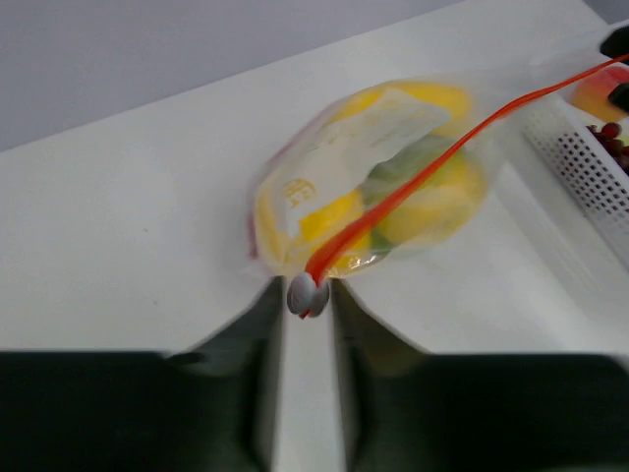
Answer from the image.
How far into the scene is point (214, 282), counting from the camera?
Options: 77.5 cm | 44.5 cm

44.5 cm

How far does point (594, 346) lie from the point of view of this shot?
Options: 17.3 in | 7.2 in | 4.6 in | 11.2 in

17.3 in

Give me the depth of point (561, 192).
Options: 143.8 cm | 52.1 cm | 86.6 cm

52.1 cm

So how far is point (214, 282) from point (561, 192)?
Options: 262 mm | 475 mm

475 mm

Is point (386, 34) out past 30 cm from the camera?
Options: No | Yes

Yes

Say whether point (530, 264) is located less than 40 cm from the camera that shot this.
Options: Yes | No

No

